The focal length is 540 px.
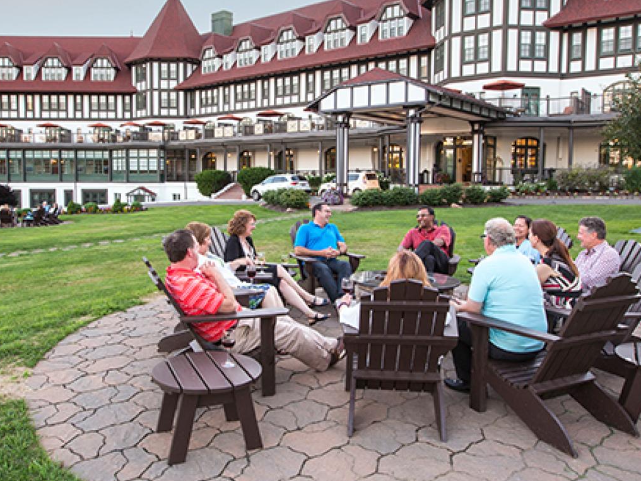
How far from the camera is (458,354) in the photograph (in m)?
4.35

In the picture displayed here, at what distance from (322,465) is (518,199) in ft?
79.4

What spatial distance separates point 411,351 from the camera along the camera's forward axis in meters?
3.68

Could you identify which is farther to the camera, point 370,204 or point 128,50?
point 128,50

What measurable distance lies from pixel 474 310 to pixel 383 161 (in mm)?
32426

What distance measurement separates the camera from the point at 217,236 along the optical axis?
7133 millimetres

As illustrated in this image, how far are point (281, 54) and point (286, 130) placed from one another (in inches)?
327

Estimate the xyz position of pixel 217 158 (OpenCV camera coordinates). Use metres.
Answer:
(-9.09, -7.24, 47.74)

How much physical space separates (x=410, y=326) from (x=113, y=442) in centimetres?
213

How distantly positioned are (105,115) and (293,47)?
66.2 feet

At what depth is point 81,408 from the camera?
4088 millimetres

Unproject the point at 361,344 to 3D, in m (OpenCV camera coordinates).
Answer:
(0.28, 0.71, 3.69)

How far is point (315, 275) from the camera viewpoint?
22.5 feet

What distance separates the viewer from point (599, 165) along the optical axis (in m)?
28.3

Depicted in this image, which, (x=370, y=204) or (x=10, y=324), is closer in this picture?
(x=10, y=324)

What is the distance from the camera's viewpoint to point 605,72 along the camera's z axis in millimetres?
30047

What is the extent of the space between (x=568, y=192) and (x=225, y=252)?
22840 mm

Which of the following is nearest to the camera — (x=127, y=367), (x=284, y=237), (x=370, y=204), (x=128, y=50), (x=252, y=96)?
(x=127, y=367)

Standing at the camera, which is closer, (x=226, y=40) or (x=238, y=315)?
(x=238, y=315)

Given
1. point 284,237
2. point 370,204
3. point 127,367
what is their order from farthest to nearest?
point 370,204, point 284,237, point 127,367

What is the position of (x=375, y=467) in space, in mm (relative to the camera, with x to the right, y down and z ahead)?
(335, 1394, 3331)

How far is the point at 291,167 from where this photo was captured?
1691 inches

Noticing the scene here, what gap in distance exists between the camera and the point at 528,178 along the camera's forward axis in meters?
29.0
